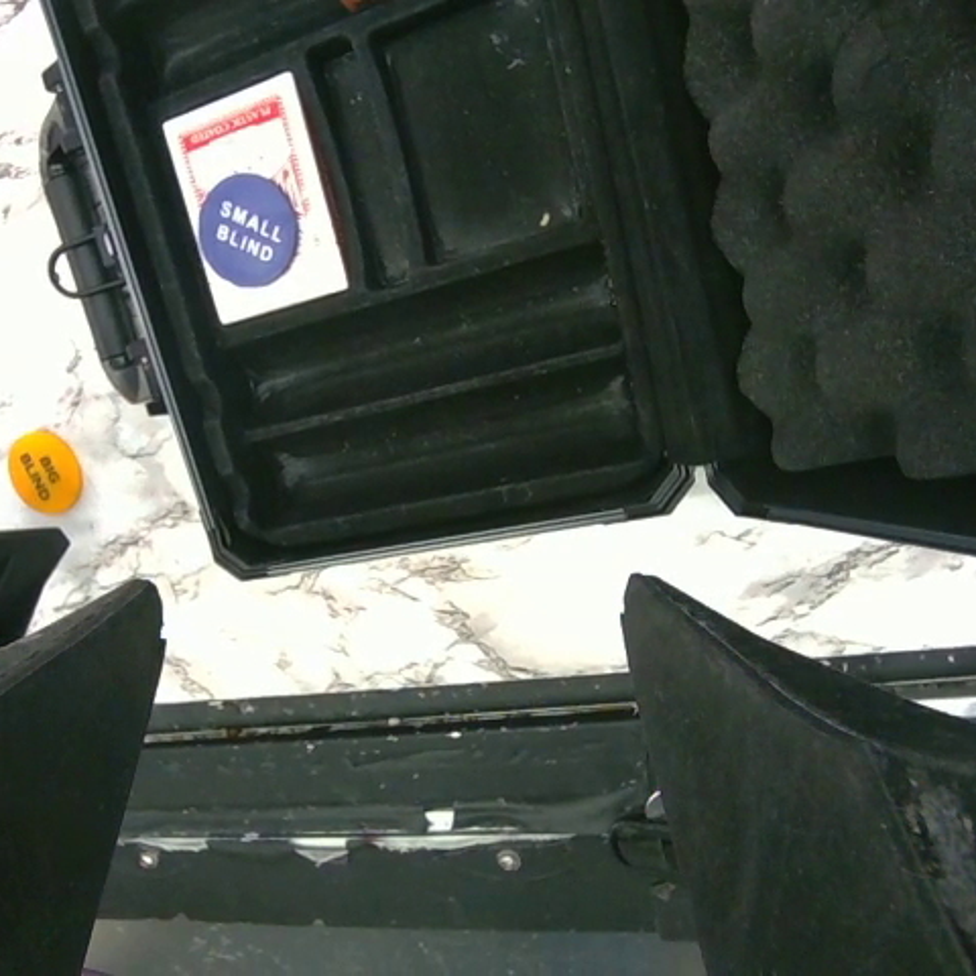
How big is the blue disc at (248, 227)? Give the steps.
Physical span ≈ 4.7 cm
Edge pixels: (248, 173), (248, 285)
Apparent span = 285 - 173 = 112 px
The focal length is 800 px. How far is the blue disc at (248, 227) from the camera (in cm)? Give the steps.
Depth = focal length · physical span / apparent span = 800 · 4.7 / 112 = 33.6 cm
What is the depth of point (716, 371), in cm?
27.4
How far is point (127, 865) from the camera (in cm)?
51.5
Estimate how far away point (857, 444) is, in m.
0.252
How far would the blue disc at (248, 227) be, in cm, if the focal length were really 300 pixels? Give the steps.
Depth = focal length · physical span / apparent span = 300 · 4.7 / 112 = 12.6 cm
